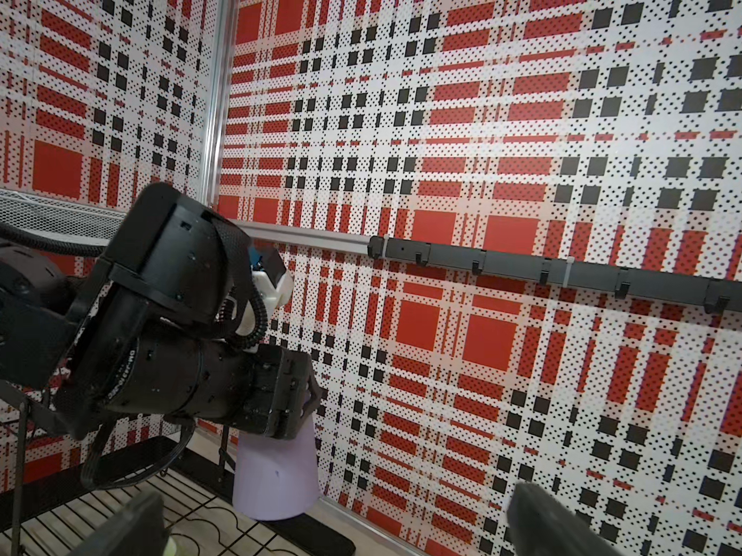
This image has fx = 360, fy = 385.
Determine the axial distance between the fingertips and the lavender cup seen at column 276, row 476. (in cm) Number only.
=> 17.5
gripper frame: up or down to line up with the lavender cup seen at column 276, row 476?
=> down
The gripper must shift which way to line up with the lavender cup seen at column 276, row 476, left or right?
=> left
